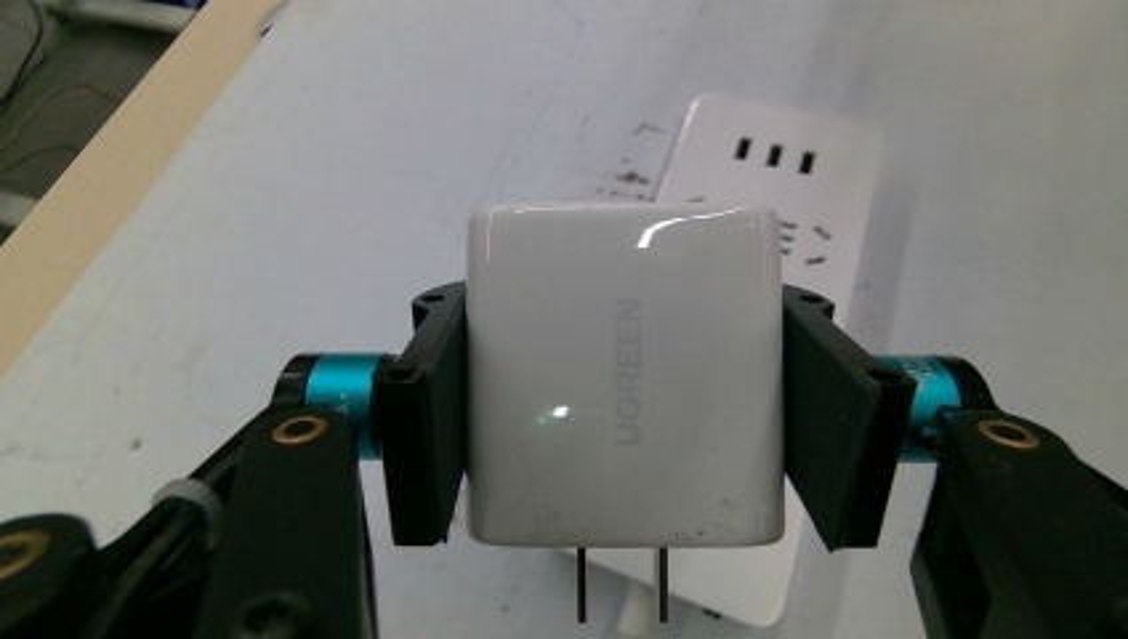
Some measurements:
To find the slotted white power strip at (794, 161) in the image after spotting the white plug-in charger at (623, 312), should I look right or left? right
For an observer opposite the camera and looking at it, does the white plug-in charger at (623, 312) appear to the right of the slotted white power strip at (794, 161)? yes
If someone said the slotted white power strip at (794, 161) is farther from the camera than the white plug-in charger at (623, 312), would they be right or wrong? right
